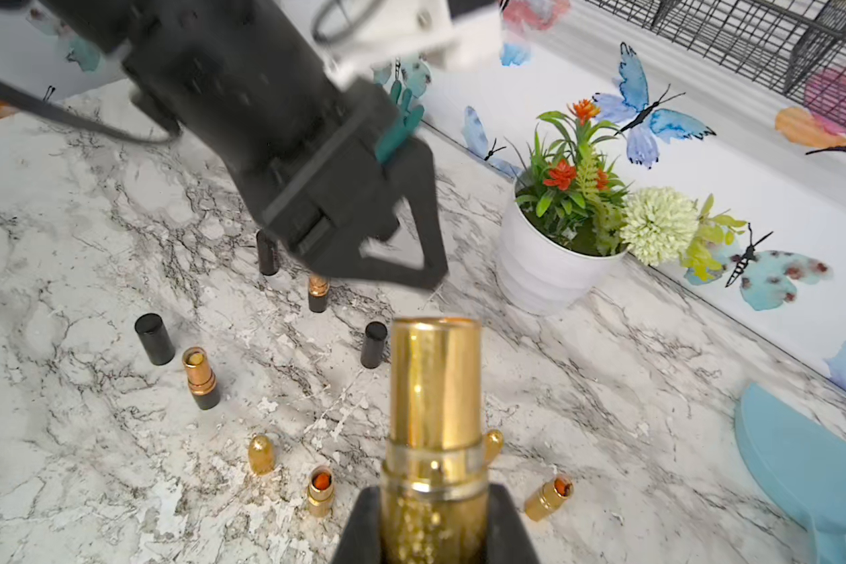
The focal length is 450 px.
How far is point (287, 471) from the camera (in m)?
0.351
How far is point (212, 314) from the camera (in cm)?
42.1
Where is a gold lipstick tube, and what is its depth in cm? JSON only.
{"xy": [433, 469], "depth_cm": 7.6}
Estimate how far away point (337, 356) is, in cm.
42.0
